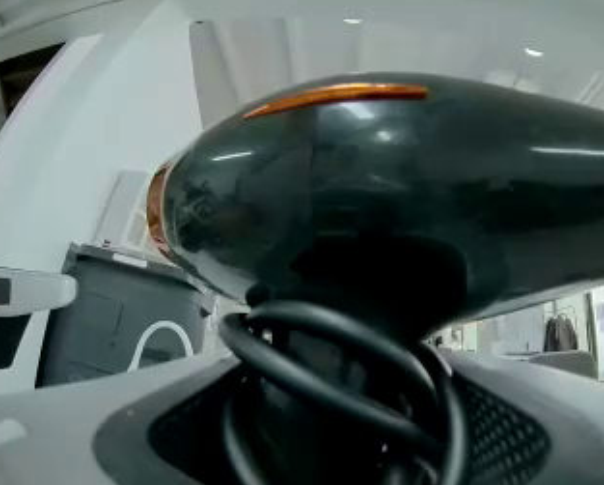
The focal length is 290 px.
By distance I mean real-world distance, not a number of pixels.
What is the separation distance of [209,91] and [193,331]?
242.81 inches

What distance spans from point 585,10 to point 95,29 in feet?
10.054

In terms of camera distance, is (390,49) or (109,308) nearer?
(109,308)

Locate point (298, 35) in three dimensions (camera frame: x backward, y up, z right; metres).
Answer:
(-4.258, 3.498, -0.161)

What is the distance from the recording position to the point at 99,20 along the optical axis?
1357mm

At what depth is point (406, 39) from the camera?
3736 mm

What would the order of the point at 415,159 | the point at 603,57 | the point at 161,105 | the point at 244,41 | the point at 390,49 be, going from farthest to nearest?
the point at 244,41 > the point at 390,49 > the point at 161,105 > the point at 603,57 > the point at 415,159

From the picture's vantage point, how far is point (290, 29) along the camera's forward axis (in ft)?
13.746

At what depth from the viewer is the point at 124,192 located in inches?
87.43

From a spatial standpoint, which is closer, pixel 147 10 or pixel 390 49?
pixel 147 10

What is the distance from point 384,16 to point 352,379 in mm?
1645

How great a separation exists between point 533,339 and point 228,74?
8.496 m

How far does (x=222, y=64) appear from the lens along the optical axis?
203.40 inches

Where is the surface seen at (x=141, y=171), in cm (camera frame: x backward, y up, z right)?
(-227.0, 55.9, -134.3)

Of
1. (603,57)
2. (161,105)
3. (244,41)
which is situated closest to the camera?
(603,57)

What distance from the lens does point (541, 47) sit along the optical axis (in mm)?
1048

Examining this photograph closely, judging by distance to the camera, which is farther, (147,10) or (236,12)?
(236,12)

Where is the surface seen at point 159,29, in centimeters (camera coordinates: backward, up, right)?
(-115.0, 99.6, -73.2)

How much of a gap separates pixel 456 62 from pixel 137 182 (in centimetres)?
486.0

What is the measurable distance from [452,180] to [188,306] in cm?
117.5

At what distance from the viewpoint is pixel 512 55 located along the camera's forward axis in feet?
10.779

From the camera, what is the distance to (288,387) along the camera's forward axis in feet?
0.268

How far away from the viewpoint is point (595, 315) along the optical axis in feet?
12.031
